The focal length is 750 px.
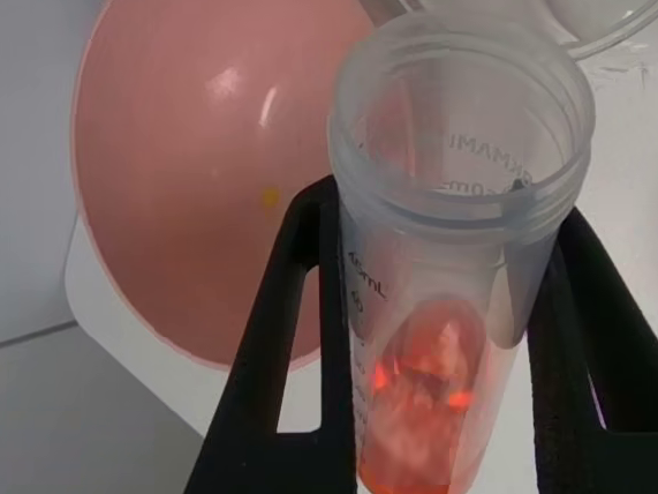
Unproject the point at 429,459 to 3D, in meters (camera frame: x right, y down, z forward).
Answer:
(0.019, 0.039, 0.136)

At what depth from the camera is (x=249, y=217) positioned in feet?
1.07

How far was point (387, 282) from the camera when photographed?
104 millimetres

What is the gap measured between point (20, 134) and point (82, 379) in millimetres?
194

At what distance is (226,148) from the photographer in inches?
12.67

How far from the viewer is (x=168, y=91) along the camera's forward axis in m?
0.31

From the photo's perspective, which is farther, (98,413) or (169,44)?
(98,413)

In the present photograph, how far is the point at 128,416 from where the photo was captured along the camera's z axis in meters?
0.56

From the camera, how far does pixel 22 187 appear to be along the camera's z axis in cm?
37.7

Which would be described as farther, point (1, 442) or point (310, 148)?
point (1, 442)

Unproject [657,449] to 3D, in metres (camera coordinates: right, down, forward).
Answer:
(0.033, 0.021, 0.074)

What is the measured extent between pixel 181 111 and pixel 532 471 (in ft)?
0.68

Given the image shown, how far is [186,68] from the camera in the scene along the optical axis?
305mm

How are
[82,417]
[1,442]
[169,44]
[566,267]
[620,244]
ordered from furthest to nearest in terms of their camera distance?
[82,417] → [1,442] → [169,44] → [620,244] → [566,267]

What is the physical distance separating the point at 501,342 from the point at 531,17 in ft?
0.57

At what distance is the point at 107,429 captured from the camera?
1.800 ft

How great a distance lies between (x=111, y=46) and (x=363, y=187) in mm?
219

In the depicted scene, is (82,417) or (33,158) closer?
(33,158)

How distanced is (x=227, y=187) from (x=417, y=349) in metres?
0.22

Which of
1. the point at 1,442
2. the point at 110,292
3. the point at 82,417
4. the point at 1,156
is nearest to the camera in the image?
the point at 1,156

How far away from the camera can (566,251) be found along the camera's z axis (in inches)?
4.18

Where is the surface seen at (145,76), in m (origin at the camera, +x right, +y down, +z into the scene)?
(-0.073, -0.068, 0.300)
